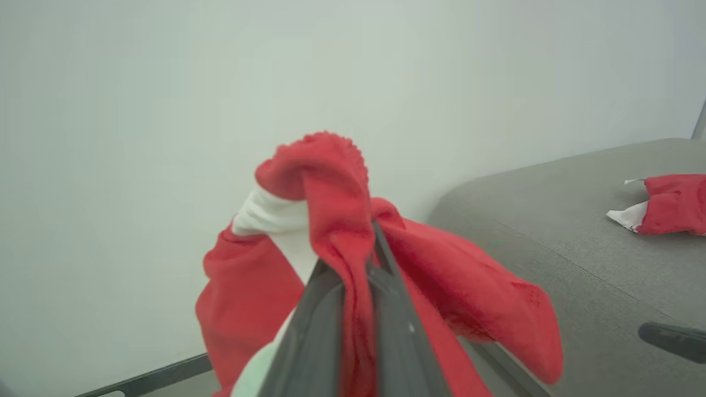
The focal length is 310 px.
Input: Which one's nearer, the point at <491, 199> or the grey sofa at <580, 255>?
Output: It's the grey sofa at <580, 255>.
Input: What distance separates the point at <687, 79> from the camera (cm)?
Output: 108 cm or so.
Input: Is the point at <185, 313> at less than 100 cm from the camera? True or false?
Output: true
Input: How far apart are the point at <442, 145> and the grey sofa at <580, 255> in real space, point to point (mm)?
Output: That's roughly 369 mm.
